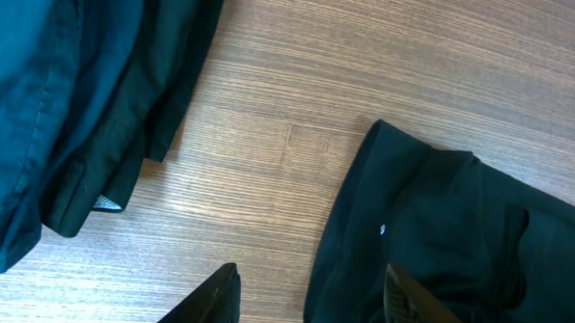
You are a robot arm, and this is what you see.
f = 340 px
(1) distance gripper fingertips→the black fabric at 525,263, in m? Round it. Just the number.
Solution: 0.33
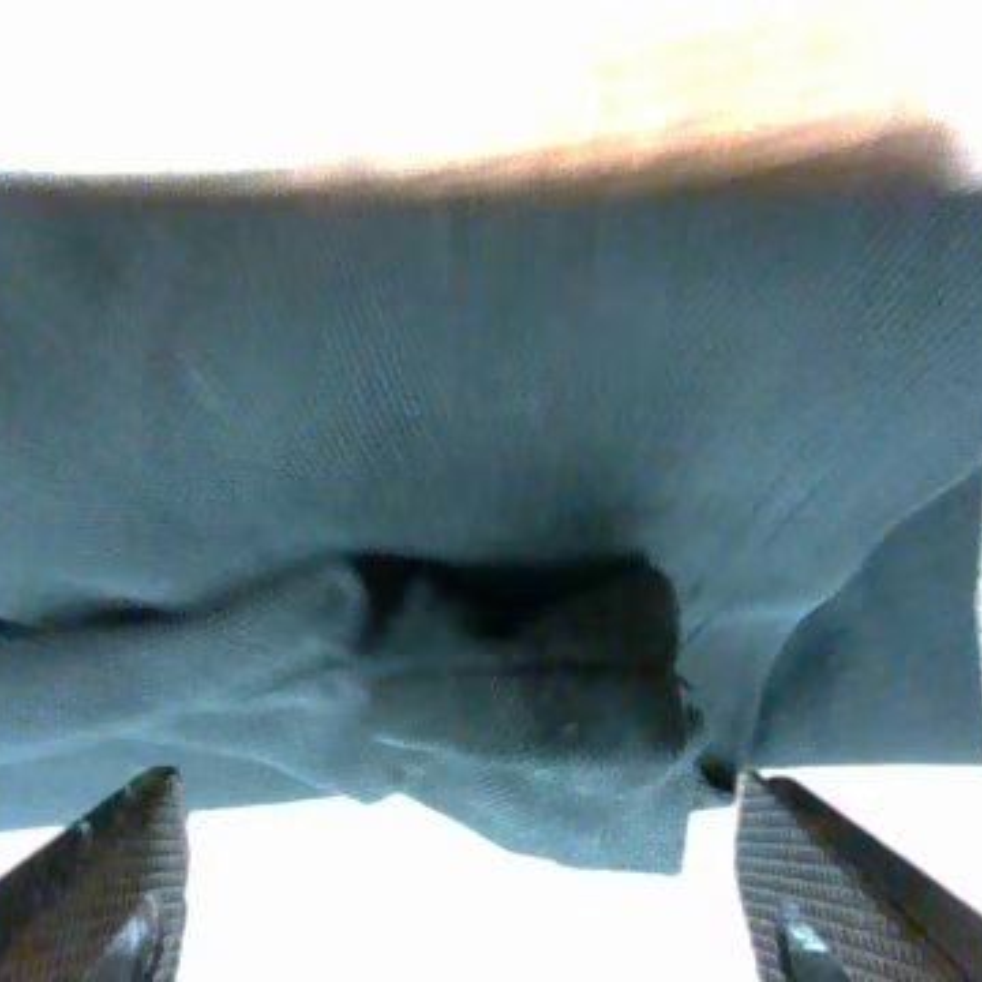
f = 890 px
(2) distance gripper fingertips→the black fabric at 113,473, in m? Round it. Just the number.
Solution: 0.05
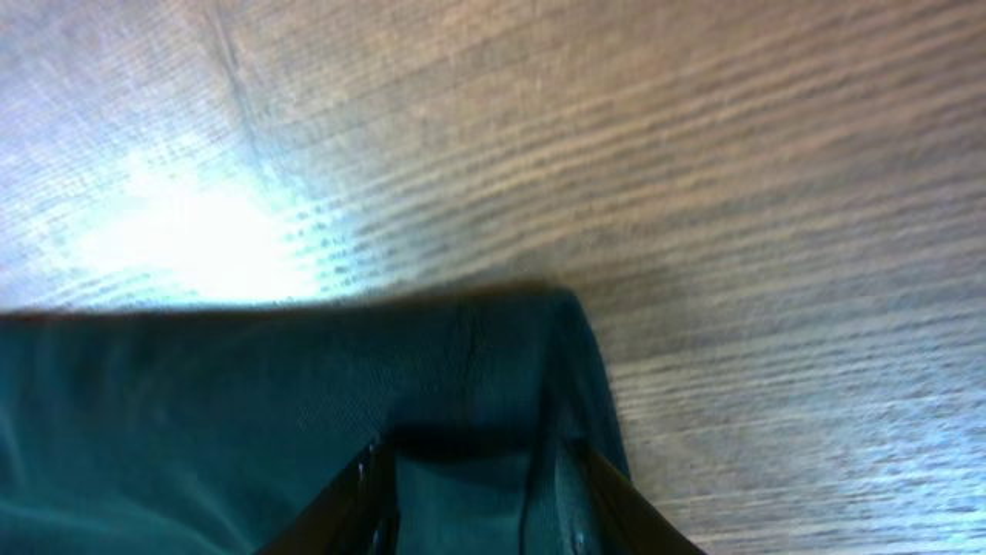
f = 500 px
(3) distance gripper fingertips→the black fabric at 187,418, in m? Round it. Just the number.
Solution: 0.08
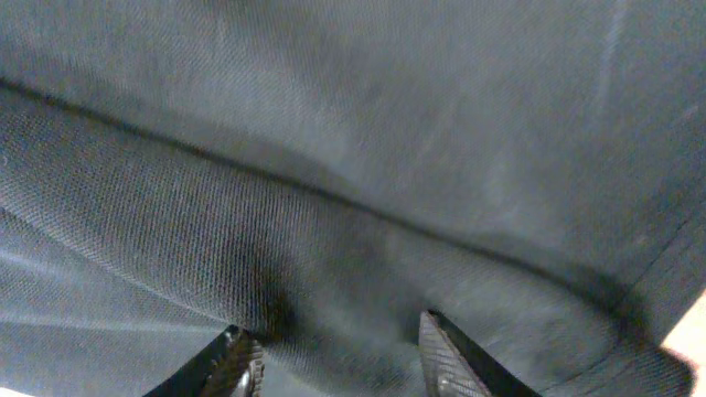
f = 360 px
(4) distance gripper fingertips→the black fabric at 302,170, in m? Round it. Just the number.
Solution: 0.04
